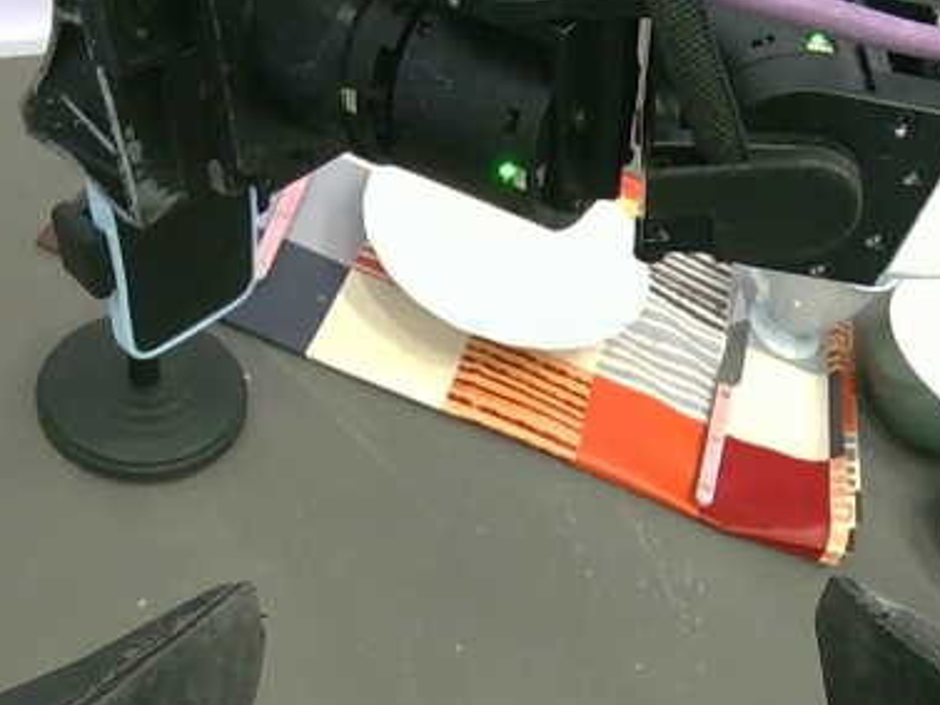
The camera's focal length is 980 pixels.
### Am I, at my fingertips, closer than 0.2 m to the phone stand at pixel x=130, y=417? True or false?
False

